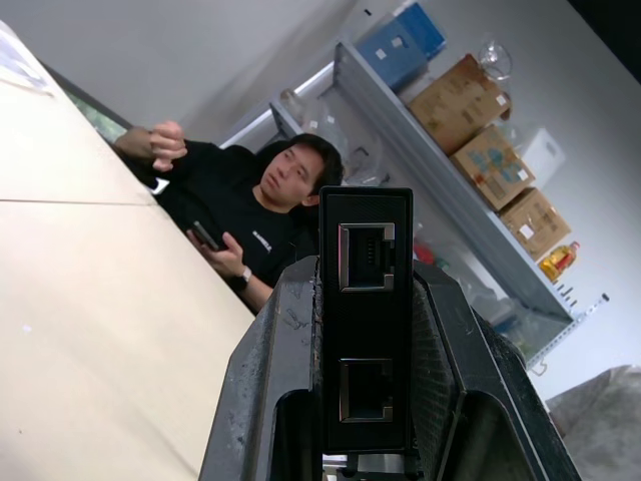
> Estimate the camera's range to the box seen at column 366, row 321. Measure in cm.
Around 8 centimeters.
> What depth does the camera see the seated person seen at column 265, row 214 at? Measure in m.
The depth is 1.09 meters.
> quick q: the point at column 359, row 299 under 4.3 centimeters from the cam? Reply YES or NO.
NO
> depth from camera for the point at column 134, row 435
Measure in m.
0.23 meters.
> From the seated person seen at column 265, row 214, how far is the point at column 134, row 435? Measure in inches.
roughly 35 inches
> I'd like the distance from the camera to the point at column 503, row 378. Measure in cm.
Somewhere near 6 centimeters.
